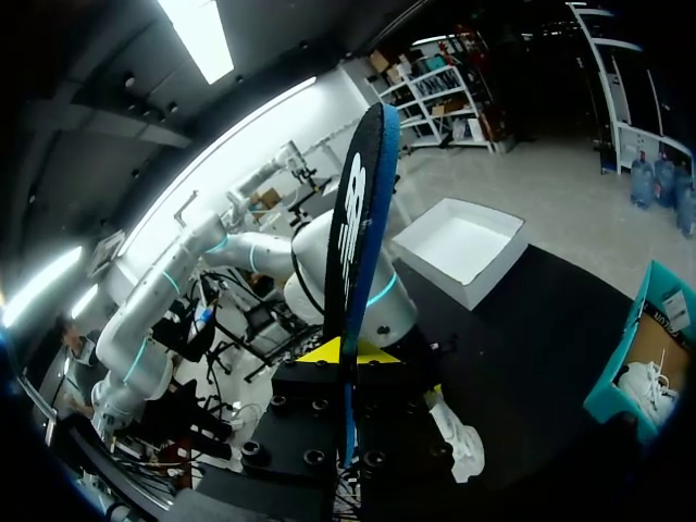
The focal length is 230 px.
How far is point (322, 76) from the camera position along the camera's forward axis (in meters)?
3.713

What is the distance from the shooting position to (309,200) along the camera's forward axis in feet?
8.294

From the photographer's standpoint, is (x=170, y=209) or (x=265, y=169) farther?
(x=170, y=209)

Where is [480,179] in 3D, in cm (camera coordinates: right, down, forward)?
(158.7, -93.2, 237.5)

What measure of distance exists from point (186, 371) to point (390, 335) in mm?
4196

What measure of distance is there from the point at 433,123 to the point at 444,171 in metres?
1.226

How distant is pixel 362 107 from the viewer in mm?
4179

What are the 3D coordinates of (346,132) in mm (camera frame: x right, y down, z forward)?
(-67, -2394, 3985)

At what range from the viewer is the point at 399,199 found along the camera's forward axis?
3.118 meters

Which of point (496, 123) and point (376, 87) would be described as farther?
point (376, 87)

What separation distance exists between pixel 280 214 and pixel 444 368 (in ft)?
11.994

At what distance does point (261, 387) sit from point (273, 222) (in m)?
2.617

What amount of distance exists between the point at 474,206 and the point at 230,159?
14.847ft

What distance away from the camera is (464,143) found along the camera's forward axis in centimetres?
303.9

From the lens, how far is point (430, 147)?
13.800 feet

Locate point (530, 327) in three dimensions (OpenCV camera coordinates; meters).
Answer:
(0.421, 0.167, 0.396)

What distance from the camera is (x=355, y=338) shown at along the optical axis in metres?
0.091

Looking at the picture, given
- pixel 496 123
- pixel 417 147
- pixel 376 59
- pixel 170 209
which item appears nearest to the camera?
pixel 496 123

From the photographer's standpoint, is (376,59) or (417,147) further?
(417,147)

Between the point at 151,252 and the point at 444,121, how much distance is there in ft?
21.657

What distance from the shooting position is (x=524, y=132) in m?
2.480

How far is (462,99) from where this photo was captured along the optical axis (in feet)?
8.592

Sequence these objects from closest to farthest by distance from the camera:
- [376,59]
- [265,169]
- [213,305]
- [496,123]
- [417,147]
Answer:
[265,169], [213,305], [496,123], [376,59], [417,147]
